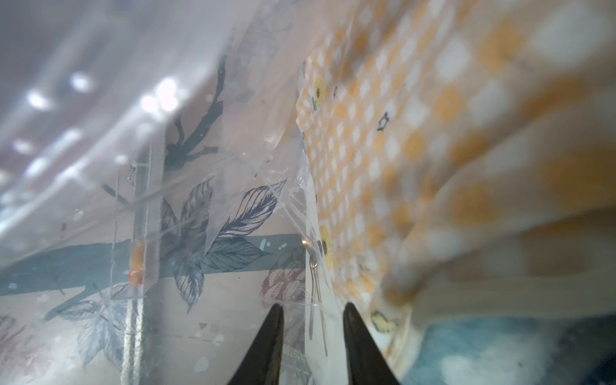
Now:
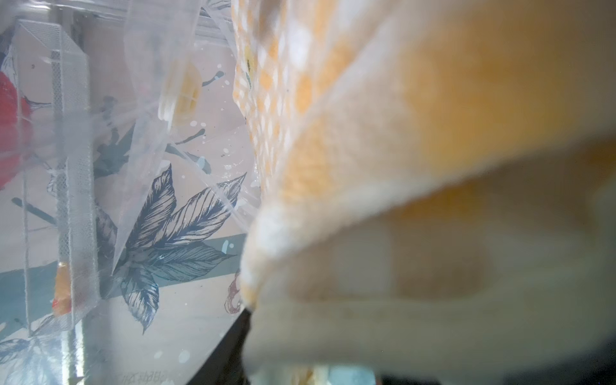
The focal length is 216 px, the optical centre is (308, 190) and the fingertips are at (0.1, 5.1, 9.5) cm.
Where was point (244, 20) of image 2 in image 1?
[320, 57]
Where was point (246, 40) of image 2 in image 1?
[319, 73]
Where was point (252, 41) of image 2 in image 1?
[327, 75]
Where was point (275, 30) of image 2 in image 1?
[357, 75]
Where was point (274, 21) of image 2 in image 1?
[357, 67]
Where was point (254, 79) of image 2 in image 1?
[323, 105]
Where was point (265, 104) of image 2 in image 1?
[337, 129]
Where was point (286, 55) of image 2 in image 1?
[372, 100]
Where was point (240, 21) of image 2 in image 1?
[315, 57]
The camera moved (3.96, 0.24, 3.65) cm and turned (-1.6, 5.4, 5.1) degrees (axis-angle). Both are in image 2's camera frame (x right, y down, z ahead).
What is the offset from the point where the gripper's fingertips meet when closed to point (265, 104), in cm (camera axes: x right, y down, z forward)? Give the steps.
In image 1: (337, 129)
Lens distortion: small
Corrected for the turn = (337, 129) rotated by (1.6, -5.4, -5.1) degrees = (311, 121)
Shift in x = 311 - 265 = 46 px
Pixels from centre = 311 - 308 = 3 px
Depth = (focal length * move right - pixels from centre * move ahead) / shift = (216 * 3.96 - 3 * 3.65) / 46 = (855.36 - 10.95) / 46 = 844.41 / 46 = 18.4 cm
Right of the camera ~ -3.7 cm
Down from the camera ~ -6.8 cm
Offset = (right, down, depth) - fingertips = (-3.7, -6.8, 18.4) - (0.1, 5.1, 9.5) = (-3.8, -11.9, 8.9) cm
Between the fingers? no
